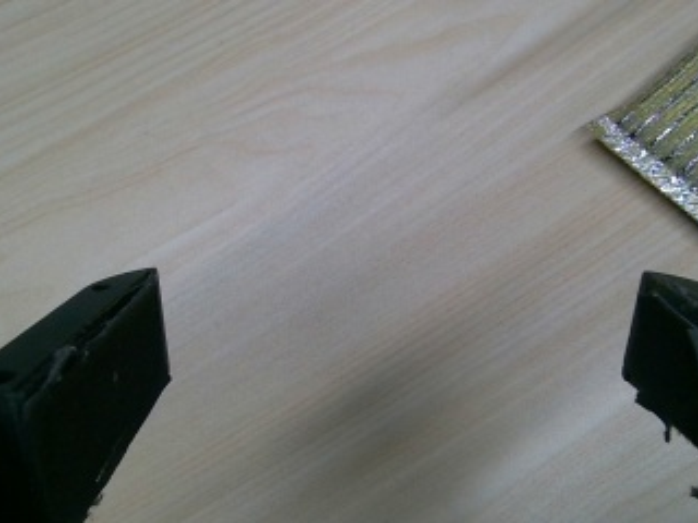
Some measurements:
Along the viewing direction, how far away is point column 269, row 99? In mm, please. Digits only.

179

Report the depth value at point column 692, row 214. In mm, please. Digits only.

152

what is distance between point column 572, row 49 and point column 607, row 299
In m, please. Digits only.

0.095

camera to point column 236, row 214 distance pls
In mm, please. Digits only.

167

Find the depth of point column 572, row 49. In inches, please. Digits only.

6.9

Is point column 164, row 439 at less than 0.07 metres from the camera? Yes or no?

No

